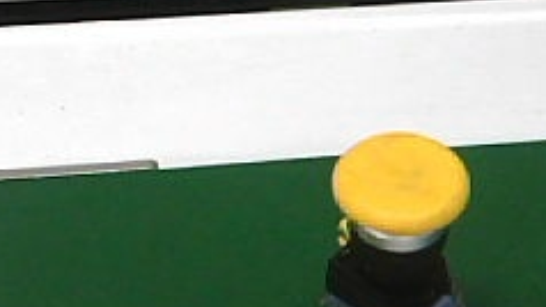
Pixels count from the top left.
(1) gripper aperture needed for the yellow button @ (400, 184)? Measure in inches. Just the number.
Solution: 1.5
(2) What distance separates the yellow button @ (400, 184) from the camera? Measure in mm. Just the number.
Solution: 311
